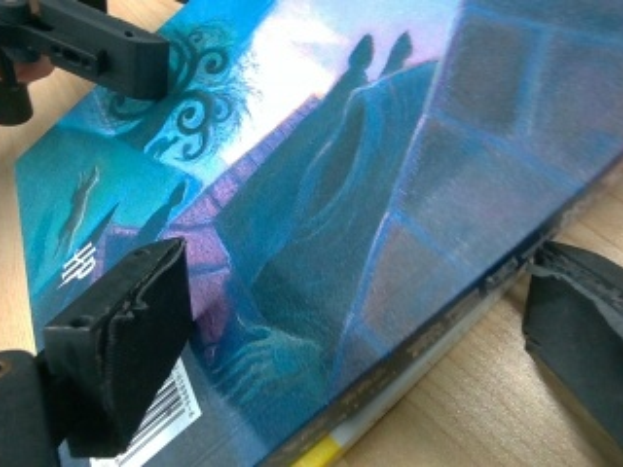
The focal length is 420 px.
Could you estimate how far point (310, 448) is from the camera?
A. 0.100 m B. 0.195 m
A.
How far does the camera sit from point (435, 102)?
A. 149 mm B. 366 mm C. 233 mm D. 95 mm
D.
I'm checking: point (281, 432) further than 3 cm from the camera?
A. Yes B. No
A.
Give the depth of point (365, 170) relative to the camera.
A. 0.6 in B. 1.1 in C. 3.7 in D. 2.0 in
C.
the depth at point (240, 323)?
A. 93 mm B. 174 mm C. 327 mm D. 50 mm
A.
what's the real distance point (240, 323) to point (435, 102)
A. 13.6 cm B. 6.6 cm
B.
